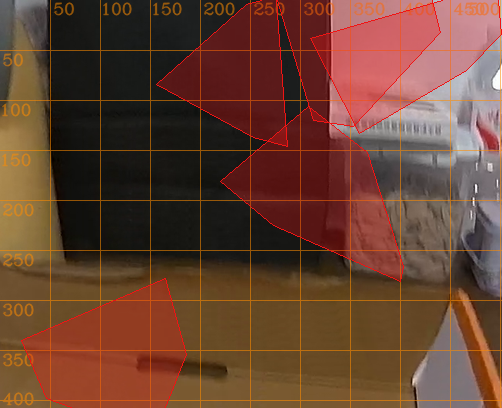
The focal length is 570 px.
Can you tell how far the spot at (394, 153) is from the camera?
17.0 inches

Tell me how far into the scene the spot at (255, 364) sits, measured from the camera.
13.3 inches

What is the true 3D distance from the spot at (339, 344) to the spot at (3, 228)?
10.2 inches

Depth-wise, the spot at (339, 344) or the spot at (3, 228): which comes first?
the spot at (339, 344)

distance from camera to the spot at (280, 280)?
12.6 inches

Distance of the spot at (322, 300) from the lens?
12.5 inches

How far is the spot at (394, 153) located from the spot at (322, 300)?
6.5 inches

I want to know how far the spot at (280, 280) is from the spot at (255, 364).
2.4 inches

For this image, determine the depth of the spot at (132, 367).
13.6 inches

